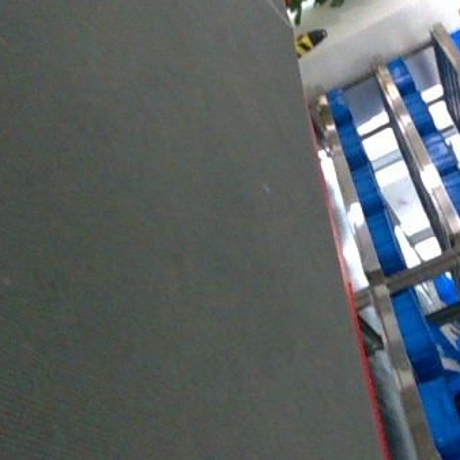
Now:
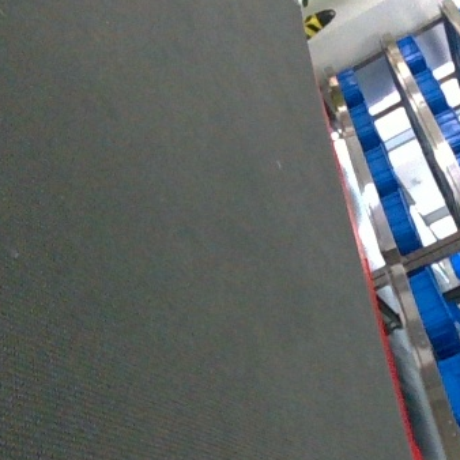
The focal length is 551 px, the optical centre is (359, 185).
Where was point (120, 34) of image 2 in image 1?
[116, 59]
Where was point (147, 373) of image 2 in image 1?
[130, 400]
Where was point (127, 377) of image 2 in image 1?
[110, 404]
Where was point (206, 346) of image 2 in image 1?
[189, 373]
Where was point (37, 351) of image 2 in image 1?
[22, 379]
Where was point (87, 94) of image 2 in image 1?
[82, 120]
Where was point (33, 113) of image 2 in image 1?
[28, 140]
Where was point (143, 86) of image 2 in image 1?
[137, 110]
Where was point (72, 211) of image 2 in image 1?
[63, 237]
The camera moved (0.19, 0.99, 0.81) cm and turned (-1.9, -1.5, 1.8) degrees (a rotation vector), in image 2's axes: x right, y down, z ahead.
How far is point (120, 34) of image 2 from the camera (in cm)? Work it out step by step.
Match in image 1: (116, 59)
Lens distortion: small
With the camera's turn undone = (116, 59) rotated by (1.9, 1.5, -1.8) degrees = (127, 49)
Shift in y = 49 - 34 = 15 px
Pixels from centre = 49 - 185 = -136 px
Depth = (focal length * move down - pixels from centre * move ahead) / shift = (551 * 0.99 - (-136) * 0.81) / 15 = (545.49 - (-110.16)) / 15 = 655.65 / 15 = 43.7 cm
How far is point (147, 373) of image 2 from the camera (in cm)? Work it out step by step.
Match in image 1: (130, 400)
Lens distortion: small
With the camera's turn undone = (130, 400) rotated by (1.9, 1.5, -1.8) degrees = (156, 384)
Shift in y = 384 - 373 = 11 px
Pixels from centre = 384 - 185 = 199 px
Depth = (focal length * move down - pixels from centre * move ahead) / shift = (551 * 0.99 - 199 * 0.81) / 11 = (545.49 - 161.19) / 11 = 384.3 / 11 = 34.9 cm
